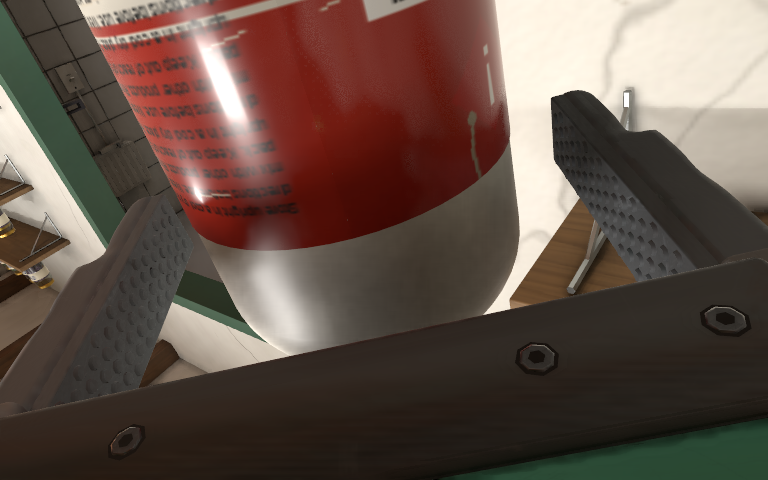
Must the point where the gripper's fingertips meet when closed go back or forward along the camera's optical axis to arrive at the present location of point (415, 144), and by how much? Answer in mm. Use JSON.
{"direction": "back", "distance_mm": 60}

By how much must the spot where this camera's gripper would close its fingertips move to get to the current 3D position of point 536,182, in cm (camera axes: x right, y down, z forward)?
(23.1, -6.6, 61.4)

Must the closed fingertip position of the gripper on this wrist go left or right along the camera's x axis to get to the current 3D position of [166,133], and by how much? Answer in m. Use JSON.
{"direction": "left", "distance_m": 0.032}

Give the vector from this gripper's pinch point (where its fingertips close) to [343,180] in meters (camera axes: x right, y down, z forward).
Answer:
(0.000, 0.008, -0.061)

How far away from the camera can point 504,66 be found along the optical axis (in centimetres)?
69.2

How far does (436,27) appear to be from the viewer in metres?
0.086

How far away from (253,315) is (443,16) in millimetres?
75

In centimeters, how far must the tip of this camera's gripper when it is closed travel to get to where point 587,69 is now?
57.5

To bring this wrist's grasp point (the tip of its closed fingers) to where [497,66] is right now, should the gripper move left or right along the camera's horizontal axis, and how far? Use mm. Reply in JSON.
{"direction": "right", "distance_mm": 30}

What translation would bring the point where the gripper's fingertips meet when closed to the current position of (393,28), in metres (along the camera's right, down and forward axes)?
(0.009, -0.014, -0.070)

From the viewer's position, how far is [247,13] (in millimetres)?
76

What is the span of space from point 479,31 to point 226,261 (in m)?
0.068

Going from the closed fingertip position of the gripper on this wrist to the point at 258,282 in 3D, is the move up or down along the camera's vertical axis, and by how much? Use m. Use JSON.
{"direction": "down", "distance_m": 0.027}

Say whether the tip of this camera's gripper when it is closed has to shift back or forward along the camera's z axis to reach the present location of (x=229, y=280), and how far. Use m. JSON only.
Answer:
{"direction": "back", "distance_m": 0.034}

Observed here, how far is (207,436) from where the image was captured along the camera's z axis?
62 mm

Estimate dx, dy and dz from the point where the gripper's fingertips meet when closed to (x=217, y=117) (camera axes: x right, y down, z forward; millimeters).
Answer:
(-20, -2, -66)

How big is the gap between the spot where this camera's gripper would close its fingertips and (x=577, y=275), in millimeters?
481

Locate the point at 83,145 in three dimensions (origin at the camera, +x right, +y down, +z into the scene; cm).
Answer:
(-117.1, -36.8, 203.4)

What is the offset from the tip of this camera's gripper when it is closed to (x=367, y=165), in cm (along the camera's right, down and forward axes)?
(0.4, 0.6, -6.1)

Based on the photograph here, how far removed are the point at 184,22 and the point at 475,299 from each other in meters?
0.077
